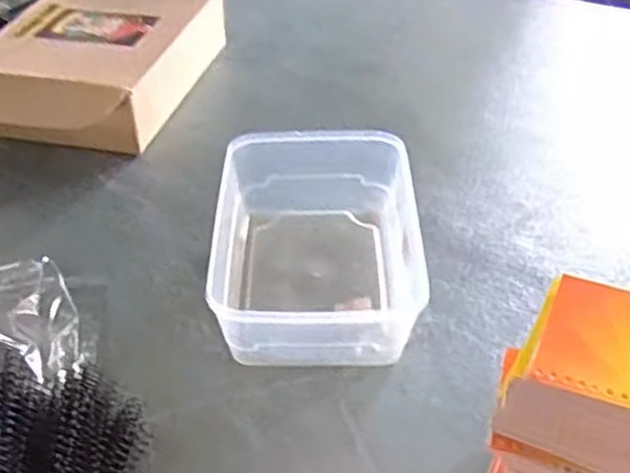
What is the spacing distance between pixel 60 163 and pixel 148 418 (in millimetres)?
366

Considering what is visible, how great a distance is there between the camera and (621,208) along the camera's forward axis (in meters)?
0.744

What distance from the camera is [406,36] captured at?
3.566 feet

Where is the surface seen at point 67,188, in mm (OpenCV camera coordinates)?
(-250, -47, 751)

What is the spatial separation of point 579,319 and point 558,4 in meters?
0.860

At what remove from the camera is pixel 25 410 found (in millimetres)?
460

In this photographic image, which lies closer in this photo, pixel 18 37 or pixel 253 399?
pixel 253 399

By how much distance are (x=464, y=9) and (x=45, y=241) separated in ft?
2.407

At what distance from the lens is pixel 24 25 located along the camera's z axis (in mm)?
904

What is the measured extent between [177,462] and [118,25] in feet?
1.978

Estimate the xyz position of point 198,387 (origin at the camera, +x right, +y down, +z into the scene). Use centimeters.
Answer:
(-8.8, 11.4, 54.8)

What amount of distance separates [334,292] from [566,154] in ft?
1.153

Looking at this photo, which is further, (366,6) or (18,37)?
(366,6)

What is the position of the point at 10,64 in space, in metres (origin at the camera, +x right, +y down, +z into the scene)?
(-0.342, -0.190, 0.846)

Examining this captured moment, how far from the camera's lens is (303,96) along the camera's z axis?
0.906 meters

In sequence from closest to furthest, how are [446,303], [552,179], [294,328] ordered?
[294,328]
[446,303]
[552,179]

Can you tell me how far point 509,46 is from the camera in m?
1.061

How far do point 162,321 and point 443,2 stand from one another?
2.523 ft

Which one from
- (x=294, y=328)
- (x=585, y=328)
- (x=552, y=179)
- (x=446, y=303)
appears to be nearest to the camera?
(x=585, y=328)

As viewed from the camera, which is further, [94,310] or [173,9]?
[173,9]

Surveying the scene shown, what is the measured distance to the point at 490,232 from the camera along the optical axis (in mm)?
707

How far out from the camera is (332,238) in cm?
67.7

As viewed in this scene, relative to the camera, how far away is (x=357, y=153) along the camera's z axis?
70.5 centimetres
